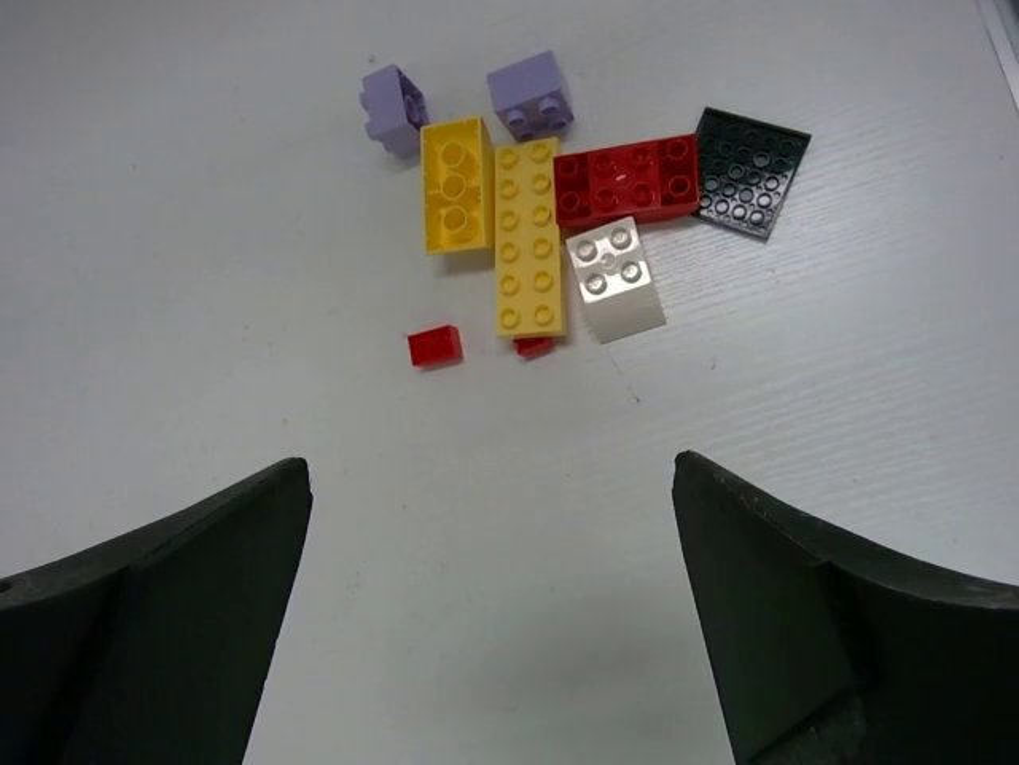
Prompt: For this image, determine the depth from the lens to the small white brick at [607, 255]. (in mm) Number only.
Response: 278

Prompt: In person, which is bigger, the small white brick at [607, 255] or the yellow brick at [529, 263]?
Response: yellow brick

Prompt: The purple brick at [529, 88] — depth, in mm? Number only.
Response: 278

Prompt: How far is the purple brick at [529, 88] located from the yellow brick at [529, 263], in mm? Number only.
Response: 77

